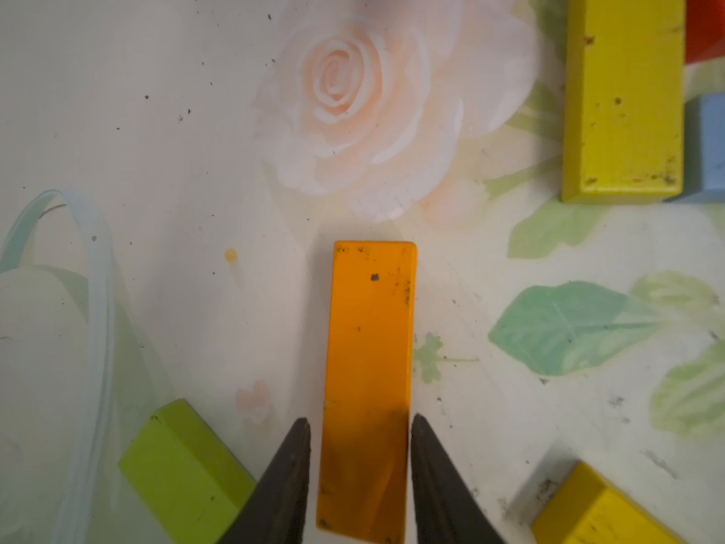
Operator: The green block at (183, 471) closer than 1.9 inches to the fingertips? (yes/no)
Robot: No
